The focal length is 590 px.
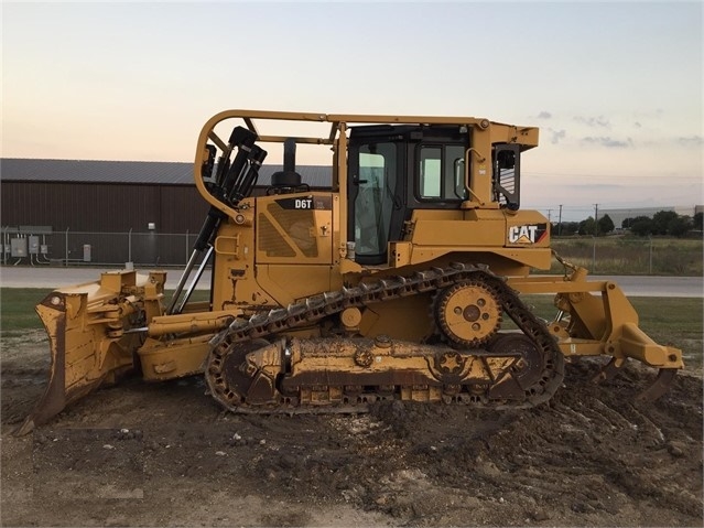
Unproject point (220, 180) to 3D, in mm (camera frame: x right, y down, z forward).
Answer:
(-1614, -1031, 7246)

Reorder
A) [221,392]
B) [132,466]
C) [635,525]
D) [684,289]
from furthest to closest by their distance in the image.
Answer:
1. [684,289]
2. [221,392]
3. [132,466]
4. [635,525]

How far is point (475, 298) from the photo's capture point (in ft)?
20.8

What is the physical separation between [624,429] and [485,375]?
1474mm

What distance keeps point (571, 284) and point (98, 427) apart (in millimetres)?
5503

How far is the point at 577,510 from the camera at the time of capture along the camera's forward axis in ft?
14.0

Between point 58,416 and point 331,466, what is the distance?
303 cm

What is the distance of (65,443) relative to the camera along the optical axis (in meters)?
5.35

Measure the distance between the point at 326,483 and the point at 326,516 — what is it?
49 cm

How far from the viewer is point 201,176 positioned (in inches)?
265

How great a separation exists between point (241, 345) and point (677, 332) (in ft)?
31.0

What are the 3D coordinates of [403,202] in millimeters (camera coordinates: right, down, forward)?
(608, -725, 6914)

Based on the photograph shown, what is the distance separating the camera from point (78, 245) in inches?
1247

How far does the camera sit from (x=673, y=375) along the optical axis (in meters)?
6.80

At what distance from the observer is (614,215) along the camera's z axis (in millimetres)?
64875

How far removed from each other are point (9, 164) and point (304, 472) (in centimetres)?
3918

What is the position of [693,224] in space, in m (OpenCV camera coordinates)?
(27.98, -3.25, 48.22)

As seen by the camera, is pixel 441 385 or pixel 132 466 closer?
pixel 132 466

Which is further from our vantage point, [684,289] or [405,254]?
[684,289]

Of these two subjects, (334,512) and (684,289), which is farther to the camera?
(684,289)

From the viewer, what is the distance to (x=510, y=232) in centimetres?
657

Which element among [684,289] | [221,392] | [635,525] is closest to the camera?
[635,525]

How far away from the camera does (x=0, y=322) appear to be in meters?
11.7
